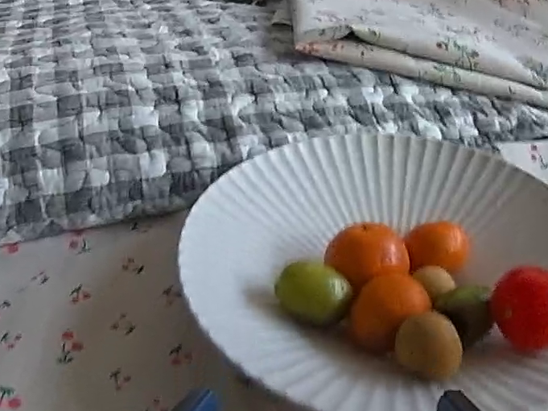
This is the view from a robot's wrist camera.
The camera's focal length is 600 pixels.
the red tomato @ column 534, row 305 to the small orange fruit @ column 391, row 298 straight line = 6 centimeters
lens-to-small orange fruit @ column 391, row 298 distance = 25 centimeters
estimated width of the small orange fruit @ column 391, row 298 = 2 centimeters
the small orange fruit @ column 391, row 298 long side = 4 centimeters
